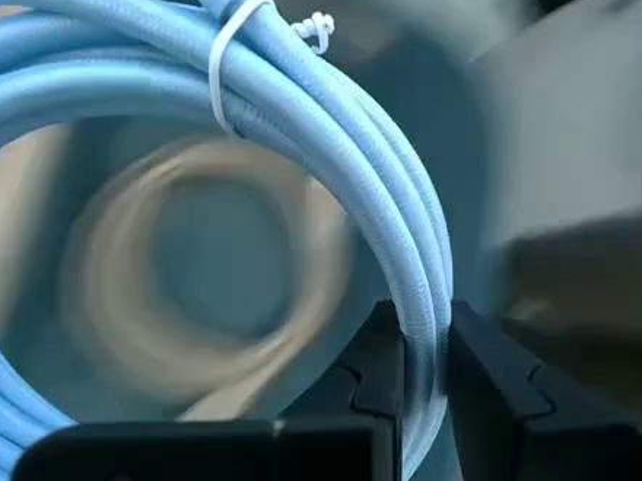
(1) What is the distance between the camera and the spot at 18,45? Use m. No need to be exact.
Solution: 0.08m
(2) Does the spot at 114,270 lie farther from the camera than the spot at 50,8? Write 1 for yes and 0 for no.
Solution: 1
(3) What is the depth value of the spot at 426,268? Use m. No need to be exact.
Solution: 0.09m
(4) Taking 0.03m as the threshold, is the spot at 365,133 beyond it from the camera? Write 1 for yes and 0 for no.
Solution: 1
